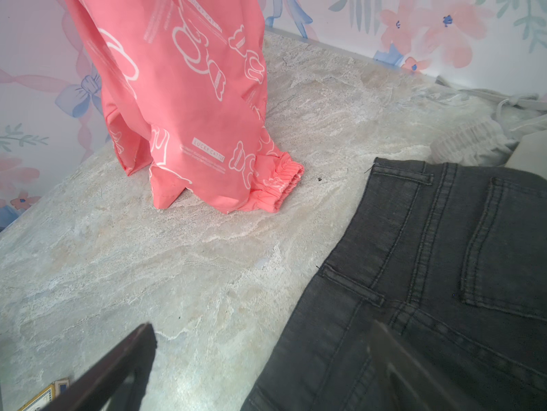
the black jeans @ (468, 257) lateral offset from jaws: right by 193 mm
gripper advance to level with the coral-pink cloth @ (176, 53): 146 mm
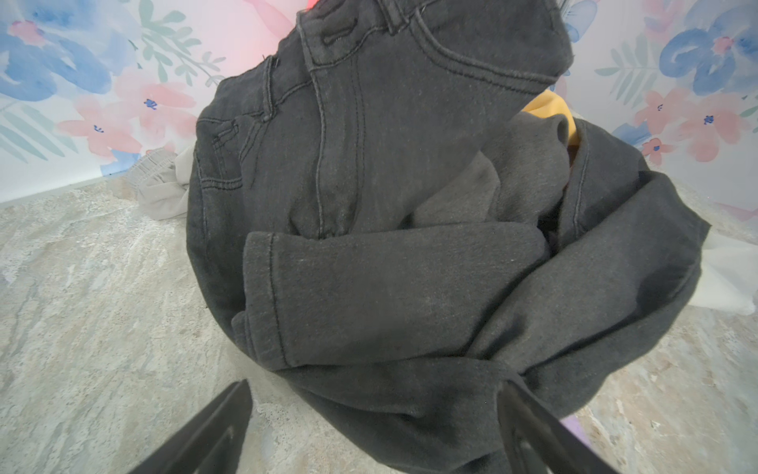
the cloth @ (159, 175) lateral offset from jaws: left by 246 mm
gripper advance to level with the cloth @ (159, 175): 252 mm
